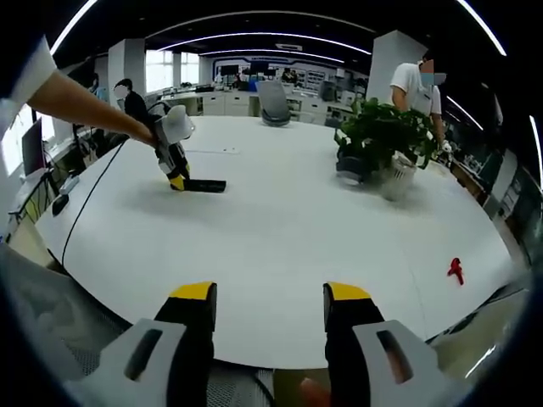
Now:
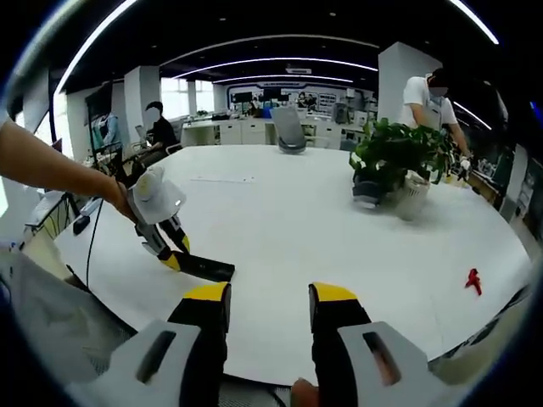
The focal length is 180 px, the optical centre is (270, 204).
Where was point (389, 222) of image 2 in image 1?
[373, 202]
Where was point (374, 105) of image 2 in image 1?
[363, 87]
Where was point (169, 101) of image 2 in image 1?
[153, 73]
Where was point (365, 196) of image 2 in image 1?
[348, 172]
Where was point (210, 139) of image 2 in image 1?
[193, 111]
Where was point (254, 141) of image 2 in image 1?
[237, 113]
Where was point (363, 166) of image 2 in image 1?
[348, 142]
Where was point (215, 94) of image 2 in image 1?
[201, 66]
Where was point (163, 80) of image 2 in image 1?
[148, 52]
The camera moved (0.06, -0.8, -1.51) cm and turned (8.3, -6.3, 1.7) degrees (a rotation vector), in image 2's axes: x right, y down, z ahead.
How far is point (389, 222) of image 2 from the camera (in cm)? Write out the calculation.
In image 1: (373, 202)
Lens distortion: too large to triangulate
Depth by eye ≈ 43.6 cm
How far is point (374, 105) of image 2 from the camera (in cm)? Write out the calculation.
In image 1: (363, 87)
Lens distortion: too large to triangulate
Depth by eye ≈ 366.3 cm
